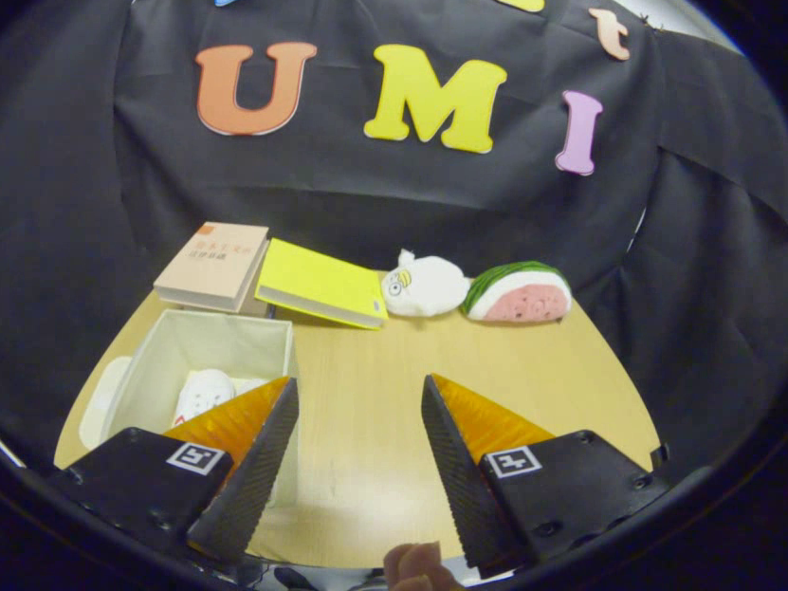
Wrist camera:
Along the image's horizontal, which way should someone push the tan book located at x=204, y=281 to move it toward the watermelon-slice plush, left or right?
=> right
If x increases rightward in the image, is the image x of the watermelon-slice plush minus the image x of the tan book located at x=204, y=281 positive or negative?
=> positive
